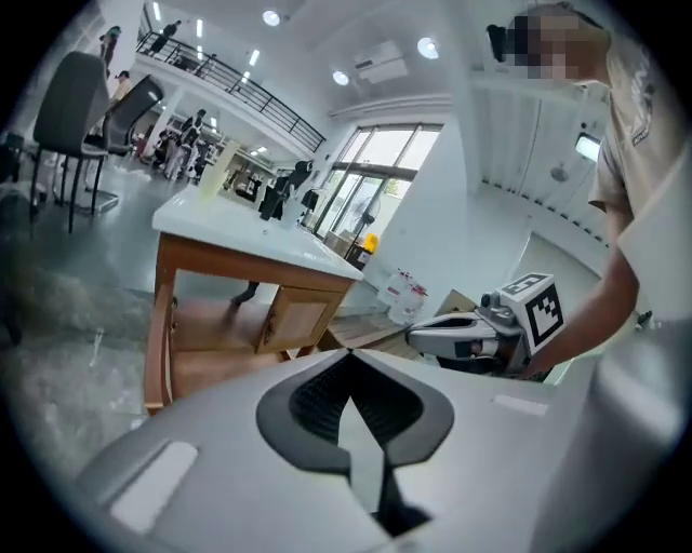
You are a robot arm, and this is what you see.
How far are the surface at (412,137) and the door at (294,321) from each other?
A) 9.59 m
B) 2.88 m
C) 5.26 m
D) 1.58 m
C
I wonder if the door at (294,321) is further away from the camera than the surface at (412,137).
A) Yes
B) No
B
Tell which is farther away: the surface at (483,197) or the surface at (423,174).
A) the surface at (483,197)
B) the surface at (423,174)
B
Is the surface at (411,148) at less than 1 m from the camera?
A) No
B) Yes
A
